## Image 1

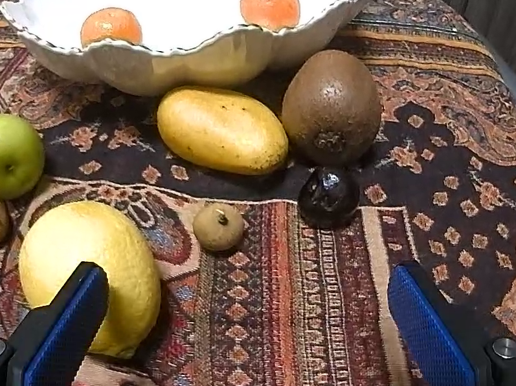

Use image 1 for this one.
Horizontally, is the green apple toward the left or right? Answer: left
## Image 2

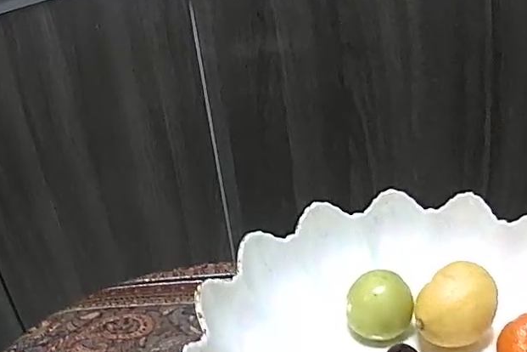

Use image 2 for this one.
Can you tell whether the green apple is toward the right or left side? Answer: right
